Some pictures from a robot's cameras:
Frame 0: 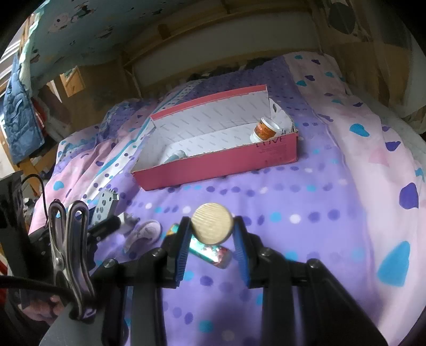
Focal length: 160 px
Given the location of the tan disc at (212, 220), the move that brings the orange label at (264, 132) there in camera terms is 8 cm left, 10 cm down and 12 cm back.
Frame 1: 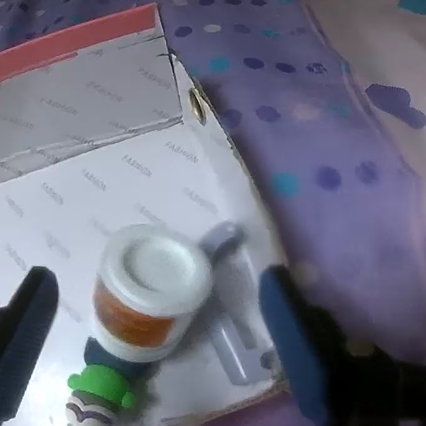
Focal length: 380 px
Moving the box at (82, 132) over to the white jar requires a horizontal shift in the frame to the right.
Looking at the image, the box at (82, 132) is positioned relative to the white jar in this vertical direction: up.
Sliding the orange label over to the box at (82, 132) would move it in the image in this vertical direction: up.
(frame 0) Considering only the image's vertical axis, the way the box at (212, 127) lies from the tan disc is up.
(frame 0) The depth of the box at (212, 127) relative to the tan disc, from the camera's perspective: farther.
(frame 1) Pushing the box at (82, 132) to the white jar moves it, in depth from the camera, closer
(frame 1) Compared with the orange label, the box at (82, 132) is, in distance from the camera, farther.
